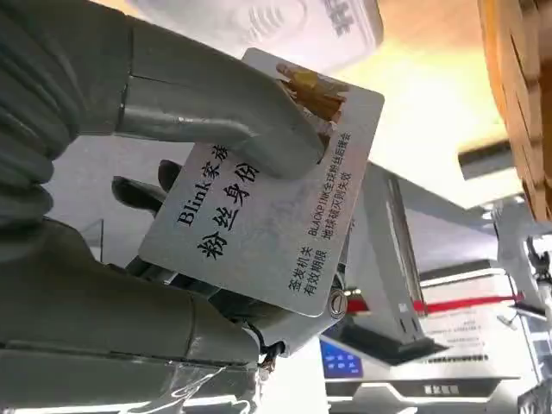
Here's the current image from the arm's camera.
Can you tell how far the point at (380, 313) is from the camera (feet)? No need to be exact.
4 feet
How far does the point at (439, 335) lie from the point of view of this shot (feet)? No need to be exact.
25 feet
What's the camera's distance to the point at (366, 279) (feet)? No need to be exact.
4 feet
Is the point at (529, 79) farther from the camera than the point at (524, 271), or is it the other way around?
The point at (524, 271)
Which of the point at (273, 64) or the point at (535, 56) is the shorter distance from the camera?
The point at (535, 56)
